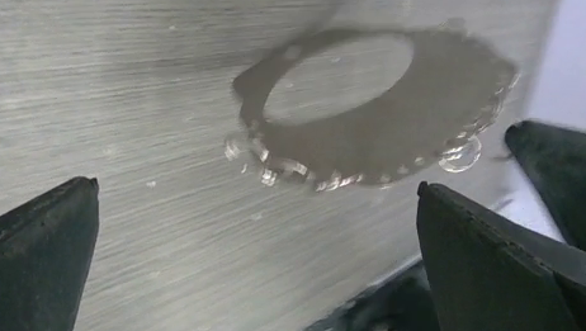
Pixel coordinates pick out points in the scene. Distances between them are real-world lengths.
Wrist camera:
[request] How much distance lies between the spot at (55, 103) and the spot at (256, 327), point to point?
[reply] 9.6 inches
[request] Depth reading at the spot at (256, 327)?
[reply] 15.8 inches
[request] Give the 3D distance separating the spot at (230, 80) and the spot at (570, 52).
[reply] 22.5 inches
